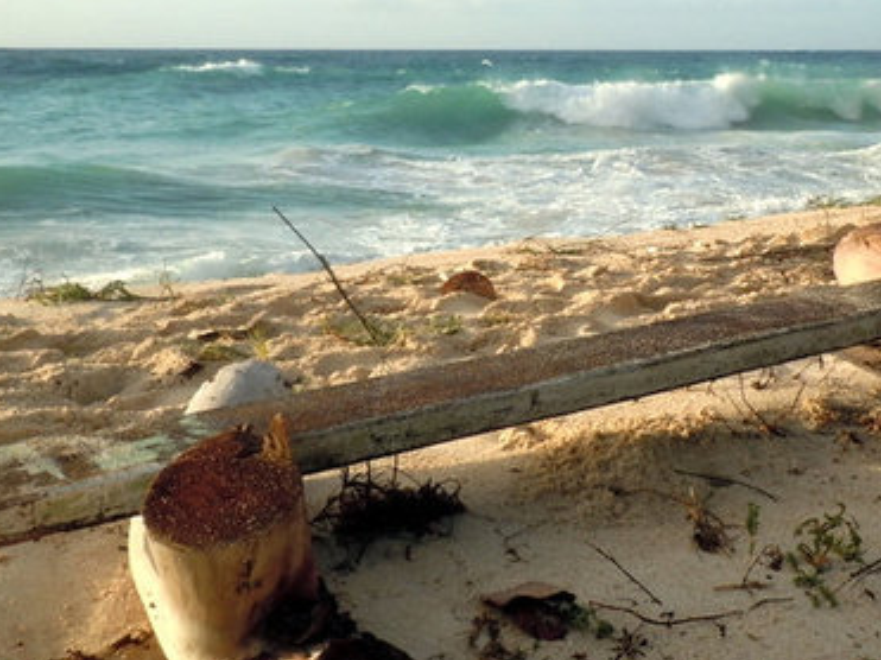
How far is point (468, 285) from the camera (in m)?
4.992
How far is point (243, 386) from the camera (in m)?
2.951
